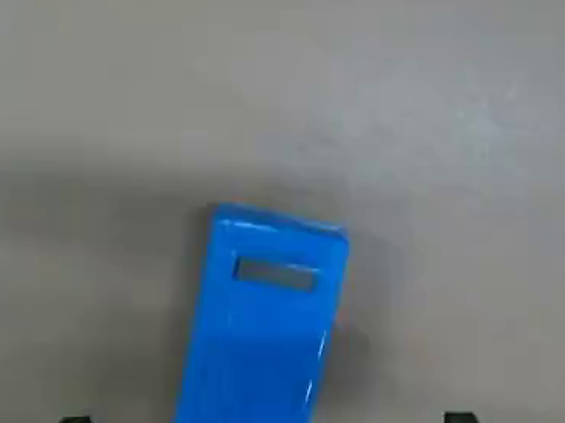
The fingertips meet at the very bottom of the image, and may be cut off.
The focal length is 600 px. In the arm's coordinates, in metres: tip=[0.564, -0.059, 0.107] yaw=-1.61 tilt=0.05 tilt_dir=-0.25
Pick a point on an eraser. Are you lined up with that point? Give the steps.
Eraser: at (258, 354)
Spot straight below the gripper: (283, 343)
Gap right in the picture ≈ -0.009 m
Gap up in the picture ≈ -0.003 m
Picture right, in the arm's axes = (cos(yaw), sin(yaw)) = (cos(-1.61), sin(-1.61)) = (-0.039, -0.999)
Picture up, in the arm's axes = (-sin(yaw), cos(yaw)) = (0.999, -0.039)
Move = gap right × picture right + gap up × picture up = -0.009 × (-0.039, -0.999) + (-0.003) × (0.999, -0.039) = (-0.003, 0.009) m
New position = tip + move = (0.564, -0.059) + (-0.003, 0.009) = (0.561, -0.050) m
Length of the move = √((-0.003)² + 0.009²) = 0.009 m
Lined up (within 0.02 m)? 0.009 < 0.02, so yes
